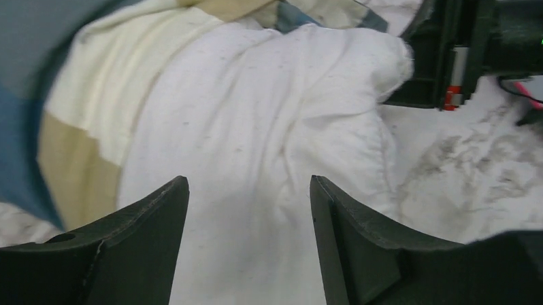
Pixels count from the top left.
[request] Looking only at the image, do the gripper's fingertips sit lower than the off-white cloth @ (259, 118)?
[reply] yes
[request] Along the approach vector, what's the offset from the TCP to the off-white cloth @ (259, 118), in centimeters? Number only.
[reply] 7.0
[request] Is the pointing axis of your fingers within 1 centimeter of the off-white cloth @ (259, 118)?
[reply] no
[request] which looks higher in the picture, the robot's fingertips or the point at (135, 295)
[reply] the robot's fingertips
